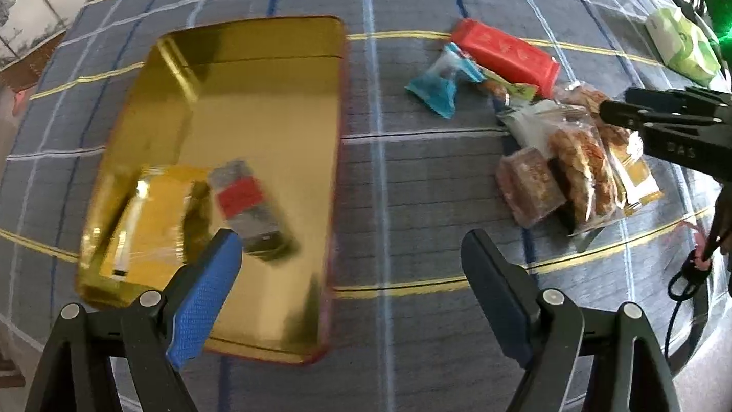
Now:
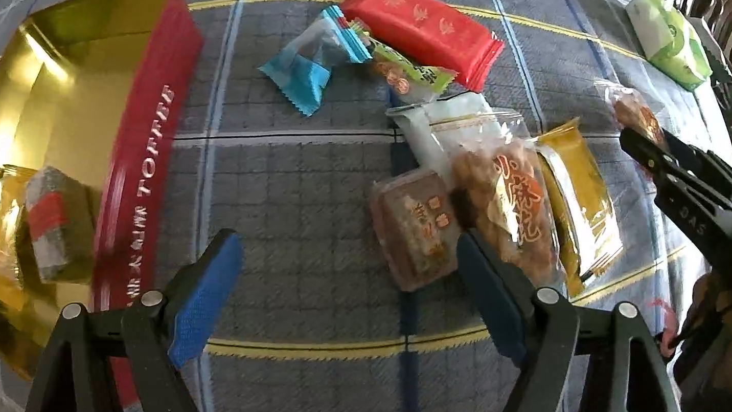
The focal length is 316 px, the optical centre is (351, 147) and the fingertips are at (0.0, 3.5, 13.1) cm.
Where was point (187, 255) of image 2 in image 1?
[370, 221]
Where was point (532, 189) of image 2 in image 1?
[598, 153]
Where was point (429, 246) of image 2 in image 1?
[540, 193]
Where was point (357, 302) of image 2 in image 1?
[495, 241]
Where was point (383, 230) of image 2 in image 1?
[510, 187]
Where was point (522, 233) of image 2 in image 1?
[594, 178]
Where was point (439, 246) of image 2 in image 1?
[546, 193]
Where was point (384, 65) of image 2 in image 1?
[491, 83]
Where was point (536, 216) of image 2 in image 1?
[601, 168]
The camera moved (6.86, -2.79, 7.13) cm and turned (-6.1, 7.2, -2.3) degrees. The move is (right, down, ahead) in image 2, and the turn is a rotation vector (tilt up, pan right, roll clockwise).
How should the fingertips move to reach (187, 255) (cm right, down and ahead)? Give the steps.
Match in image 1: (370, 221)
Lens distortion: too large to triangulate
Estimated depth ~ 13.8 cm
Right of the camera ~ -8.3 cm
Down from the camera ~ 5.4 cm
From the fingertips = (right, down, depth) - fingertips = (-8.3, 5.4, 13.8) - (0.0, 3.5, 13.1) = (-8.3, 1.9, 0.7) cm
Between the fingers? no
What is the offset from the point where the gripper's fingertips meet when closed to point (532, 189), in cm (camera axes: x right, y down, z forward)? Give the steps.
Match in image 1: (598, 153)
Lens distortion: large, but it mostly cancels out here
Without the rotation = (598, 153) rotated by (6.1, -7.2, 2.3) degrees = (540, 129)
Disparity in y = 129 - 189 = -60 px
Pixels from centre = 129 - 147 = -18 px
Depth = (focal length * move down - pixels from centre * move ahead) / disparity = (316 * (-2.79) - (-18) * 7.13) / (-60) = (-881.64 - (-128.34)) / (-60) = -753.3 / (-60) = 12.6 cm
Right of the camera ~ 8.2 cm
Down from the camera ~ 1.9 cm
From the fingertips = (right, down, depth) - fingertips = (8.2, 1.9, 12.6) - (0.0, 3.5, 13.1) = (8.2, -1.6, -0.5) cm
Between the fingers? no
